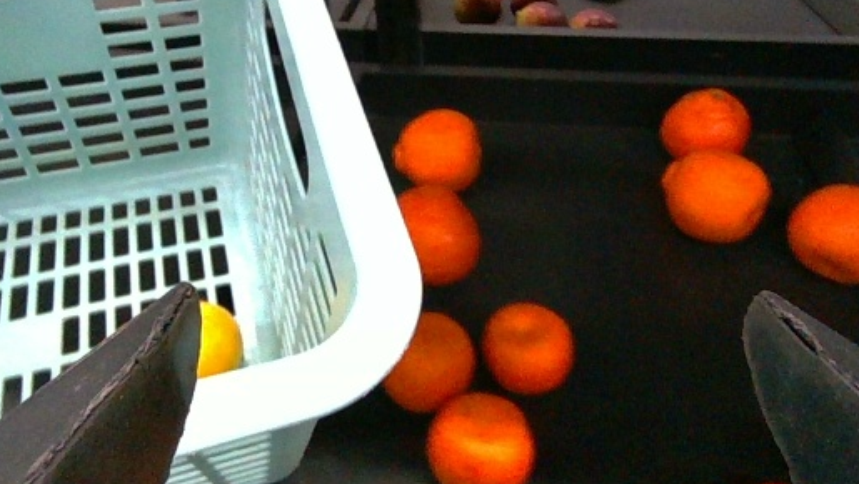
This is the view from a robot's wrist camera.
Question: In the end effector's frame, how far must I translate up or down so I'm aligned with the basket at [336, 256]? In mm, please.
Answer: down: 55

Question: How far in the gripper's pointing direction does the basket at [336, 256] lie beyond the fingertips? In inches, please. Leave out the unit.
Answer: 3.3

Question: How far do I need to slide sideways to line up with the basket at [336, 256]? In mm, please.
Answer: left: 33

